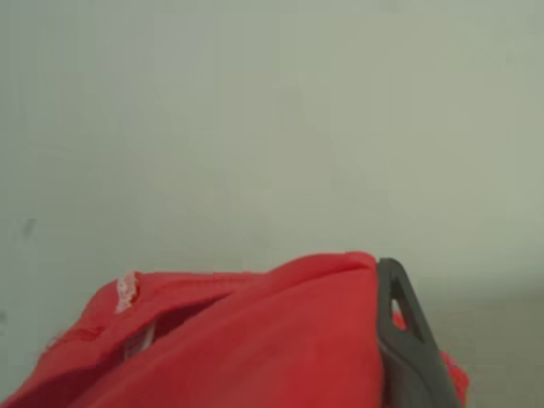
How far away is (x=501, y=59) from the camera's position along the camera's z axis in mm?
344

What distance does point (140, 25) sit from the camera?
1.058ft

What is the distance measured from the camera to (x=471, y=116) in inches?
14.42

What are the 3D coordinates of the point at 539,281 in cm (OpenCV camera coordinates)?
(31.7, 8.9, 47.0)

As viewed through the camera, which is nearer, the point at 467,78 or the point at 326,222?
the point at 467,78

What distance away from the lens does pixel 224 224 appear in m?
0.398

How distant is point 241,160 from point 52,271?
0.576ft

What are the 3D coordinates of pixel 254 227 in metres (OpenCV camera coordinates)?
(-0.014, 0.021, 0.401)

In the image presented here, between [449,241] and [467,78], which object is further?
[449,241]

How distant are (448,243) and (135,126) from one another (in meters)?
0.297

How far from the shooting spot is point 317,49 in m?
0.335

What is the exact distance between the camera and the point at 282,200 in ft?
1.286

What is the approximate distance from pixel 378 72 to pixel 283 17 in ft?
0.256

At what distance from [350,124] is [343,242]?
113mm

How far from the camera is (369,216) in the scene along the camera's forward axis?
40.8cm

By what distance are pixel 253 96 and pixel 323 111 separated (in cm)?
5.2

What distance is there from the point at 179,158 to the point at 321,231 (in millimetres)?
132

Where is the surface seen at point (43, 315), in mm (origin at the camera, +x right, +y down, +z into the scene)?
(-189, 96, 420)

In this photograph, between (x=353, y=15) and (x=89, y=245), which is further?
(x=89, y=245)

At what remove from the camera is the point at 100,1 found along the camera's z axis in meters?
0.314

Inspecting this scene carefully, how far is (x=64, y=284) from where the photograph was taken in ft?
1.339

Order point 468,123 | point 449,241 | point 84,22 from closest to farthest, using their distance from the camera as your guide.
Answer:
point 84,22 → point 468,123 → point 449,241

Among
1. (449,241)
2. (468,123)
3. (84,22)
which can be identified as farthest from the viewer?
(449,241)
